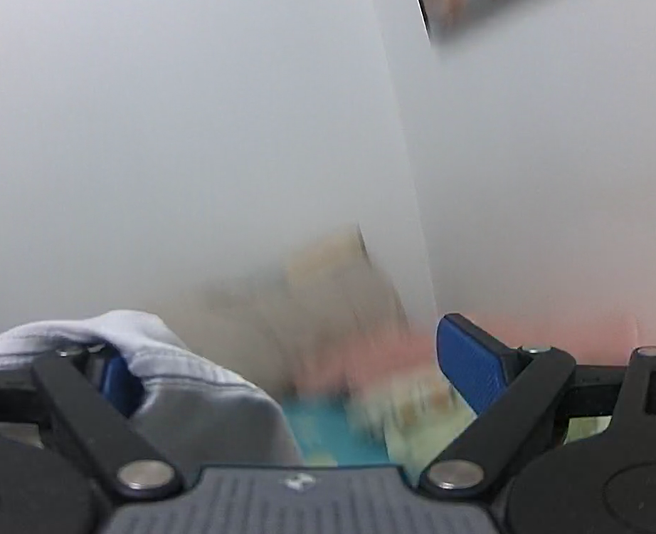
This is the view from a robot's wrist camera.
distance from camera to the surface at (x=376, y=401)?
34.8 in
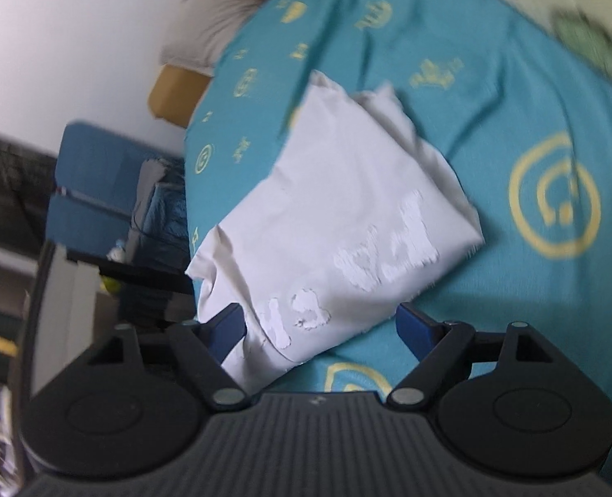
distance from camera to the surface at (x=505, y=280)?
5.8 in
